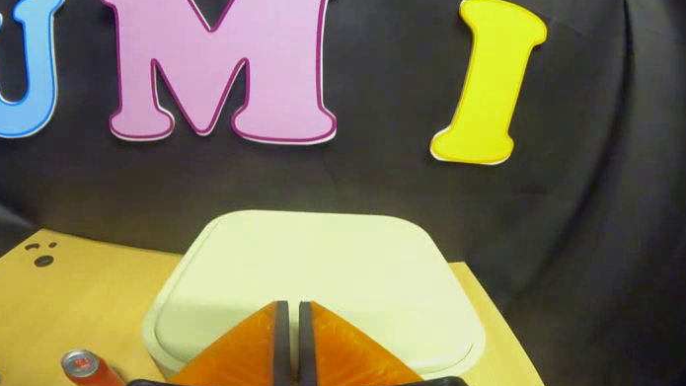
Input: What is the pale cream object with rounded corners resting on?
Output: It is resting on the light wood-coloured table.
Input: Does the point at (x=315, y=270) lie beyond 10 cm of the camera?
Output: yes
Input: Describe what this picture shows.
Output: A gripper with orange fingers is in front of a pale cream rounded object on a light wood-coloured table, with a red can to the left and big blue, pink and yellow letters on a black backdrop behind.
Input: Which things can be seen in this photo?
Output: A pale cream container or lid, a drink can, a wooden-looking table, a black backdrop with colourful letters, and orange gripper fingers are in view.
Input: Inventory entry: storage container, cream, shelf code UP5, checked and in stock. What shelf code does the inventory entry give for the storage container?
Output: The shelf code is UP5.
